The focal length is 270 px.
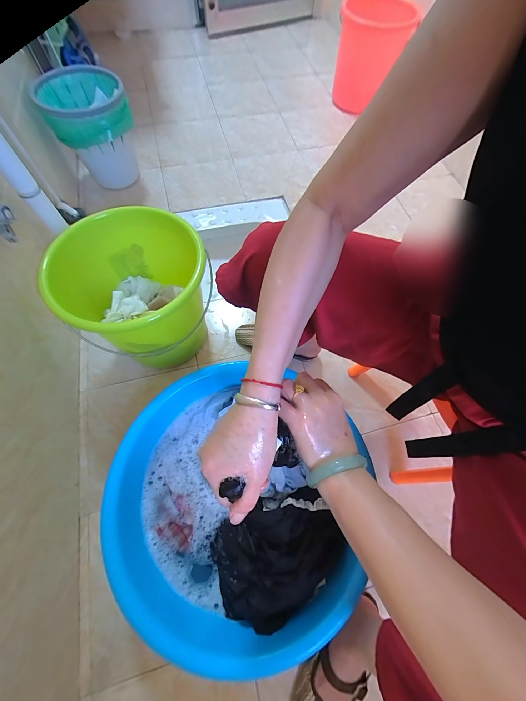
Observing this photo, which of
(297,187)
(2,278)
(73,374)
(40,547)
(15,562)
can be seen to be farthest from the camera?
(297,187)

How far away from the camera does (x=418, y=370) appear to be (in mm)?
499

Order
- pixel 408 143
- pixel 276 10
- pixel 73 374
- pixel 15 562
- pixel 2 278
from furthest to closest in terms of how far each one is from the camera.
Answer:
pixel 276 10
pixel 73 374
pixel 2 278
pixel 15 562
pixel 408 143

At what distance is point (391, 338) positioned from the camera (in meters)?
0.430

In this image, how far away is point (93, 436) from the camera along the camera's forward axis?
26.52 inches

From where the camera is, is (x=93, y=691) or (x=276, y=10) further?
(x=276, y=10)

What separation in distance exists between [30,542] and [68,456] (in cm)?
17.5

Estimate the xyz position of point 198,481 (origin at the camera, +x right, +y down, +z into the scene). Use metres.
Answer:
(-0.138, 0.278, 0.572)

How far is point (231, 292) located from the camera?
0.412 meters

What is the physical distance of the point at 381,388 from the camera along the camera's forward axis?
773 mm

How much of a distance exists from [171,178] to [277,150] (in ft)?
1.591

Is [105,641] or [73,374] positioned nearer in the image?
[105,641]

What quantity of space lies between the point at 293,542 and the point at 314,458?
31.3 centimetres

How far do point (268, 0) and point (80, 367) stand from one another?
7.390ft

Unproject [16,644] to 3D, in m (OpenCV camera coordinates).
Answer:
(-0.374, 0.447, 0.408)

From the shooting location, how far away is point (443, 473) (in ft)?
1.812

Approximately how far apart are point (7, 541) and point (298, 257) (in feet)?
2.065

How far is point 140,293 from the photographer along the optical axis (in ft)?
2.390

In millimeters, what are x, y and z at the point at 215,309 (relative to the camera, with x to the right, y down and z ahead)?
(-150, -130, 845)

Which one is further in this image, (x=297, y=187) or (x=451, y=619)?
(x=297, y=187)

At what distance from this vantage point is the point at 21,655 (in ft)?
1.352

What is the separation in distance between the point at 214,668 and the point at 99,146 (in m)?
1.268

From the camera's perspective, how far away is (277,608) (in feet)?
1.484
